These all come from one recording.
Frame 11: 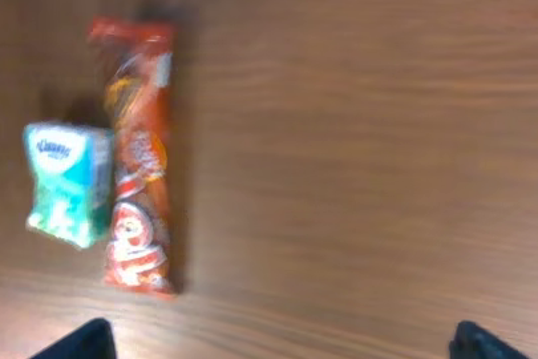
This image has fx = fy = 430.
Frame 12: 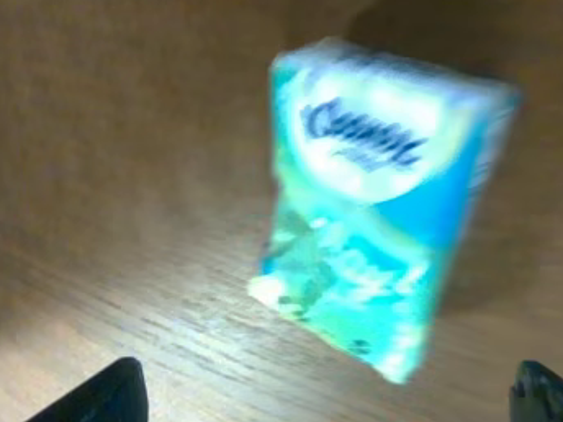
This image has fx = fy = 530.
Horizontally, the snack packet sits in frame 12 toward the right.
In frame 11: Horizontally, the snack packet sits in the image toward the left.
